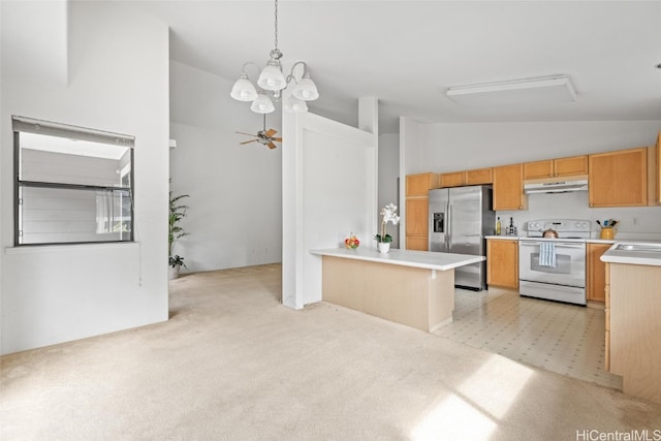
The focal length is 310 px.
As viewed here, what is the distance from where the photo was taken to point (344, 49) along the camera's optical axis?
344cm

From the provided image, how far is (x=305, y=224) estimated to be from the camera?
4164 millimetres

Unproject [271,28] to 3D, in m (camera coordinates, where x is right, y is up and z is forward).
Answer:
(-0.63, 2.03, 3.27)

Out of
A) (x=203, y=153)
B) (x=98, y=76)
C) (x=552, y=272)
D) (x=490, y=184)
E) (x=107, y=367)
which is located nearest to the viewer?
(x=107, y=367)

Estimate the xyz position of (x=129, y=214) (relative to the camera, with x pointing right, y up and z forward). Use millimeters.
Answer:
(-2181, 67, 3354)

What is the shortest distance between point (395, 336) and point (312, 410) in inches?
55.7

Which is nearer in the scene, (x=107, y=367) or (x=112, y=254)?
(x=107, y=367)

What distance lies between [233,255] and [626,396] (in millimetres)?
6934

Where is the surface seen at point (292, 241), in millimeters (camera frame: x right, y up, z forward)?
(-512, -280, 4191)

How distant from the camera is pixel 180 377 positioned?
2246 mm

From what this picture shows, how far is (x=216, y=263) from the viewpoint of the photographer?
716cm

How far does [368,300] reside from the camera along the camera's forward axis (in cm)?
383

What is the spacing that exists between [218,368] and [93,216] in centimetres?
220

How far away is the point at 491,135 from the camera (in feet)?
18.3

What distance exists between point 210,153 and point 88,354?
17.2ft

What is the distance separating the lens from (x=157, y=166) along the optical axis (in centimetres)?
347

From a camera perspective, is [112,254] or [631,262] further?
[112,254]

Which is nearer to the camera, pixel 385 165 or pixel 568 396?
pixel 568 396

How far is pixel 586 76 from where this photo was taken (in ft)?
10.5

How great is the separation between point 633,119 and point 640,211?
1264 mm

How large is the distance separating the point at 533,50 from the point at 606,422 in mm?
2982

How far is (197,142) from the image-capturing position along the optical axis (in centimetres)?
688

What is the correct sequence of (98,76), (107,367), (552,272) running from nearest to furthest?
(107,367) → (98,76) → (552,272)
